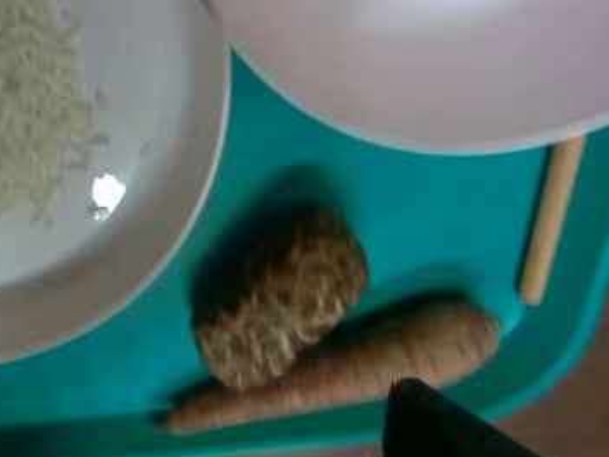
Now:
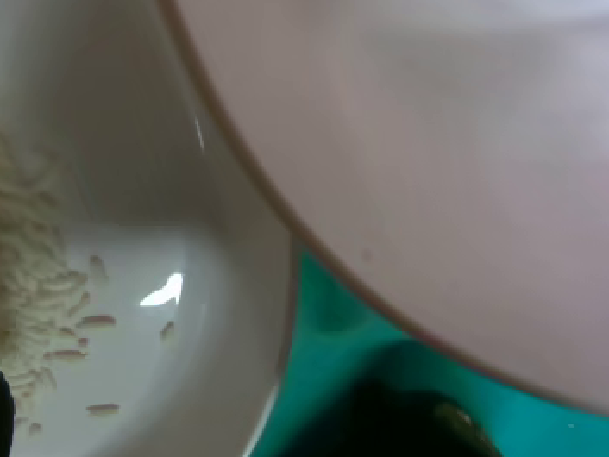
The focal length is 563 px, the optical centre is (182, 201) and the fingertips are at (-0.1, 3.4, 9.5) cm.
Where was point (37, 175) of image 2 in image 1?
[65, 34]
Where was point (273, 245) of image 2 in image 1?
[214, 63]
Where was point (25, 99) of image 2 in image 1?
out of view
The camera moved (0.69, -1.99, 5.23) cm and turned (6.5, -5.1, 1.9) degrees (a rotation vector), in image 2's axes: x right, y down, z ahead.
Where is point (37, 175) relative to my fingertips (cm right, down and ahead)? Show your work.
In image 1: (65, 34)
Lens distortion: small
With the camera's turn undone = (65, 34) rotated by (-6.5, 5.1, -1.9) degrees = (115, 106)
Parallax in x = 115 − 37 = 78 px
Pixels from centre = 115 − 182 = -67 px
Depth = (focal length × move right − pixels from centre × move ahead) ÷ parallax = (563 × 0.69 − (-67) × 5.23) ÷ 78 = (388.47 − (-350.41)) ÷ 78 = 738.88 ÷ 78 = 9.5 cm
Right of the camera = (x − centre x) × depth ÷ focal length = (37 − 182) × 9.5 ÷ 563 = -2.4 cm
Down from the camera = (y − centre y) × depth ÷ focal length = (175 − 201) × 9.5 ÷ 563 = -0.4 cm
Offset = (right, down, depth) − fingertips = (-2.4, -0.4, 9.5) − (-0.1, 3.4, 9.5) = (-2.3, -3.8, 0.0) cm
Between the fingers? no
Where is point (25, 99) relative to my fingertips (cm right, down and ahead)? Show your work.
In image 1: out of view, so can't triangulate
Depth ≈ 8.4 cm
Right of the camera = (x − centre x) × depth ÷ focal length = (25 − 182) × 8.4 ÷ 563 = -2.3 cm
Down from the camera = (y − centre y) × depth ÷ focal length = (99 − 201) × 8.4 ÷ 563 = -1.5 cm
Offset = (right, down, depth) − fingertips = (-2.3, -1.5, 8.4) − (-0.1, 3.4, 9.5) = (-2.2, -4.9, -1.1) cm
Between the fingers? no
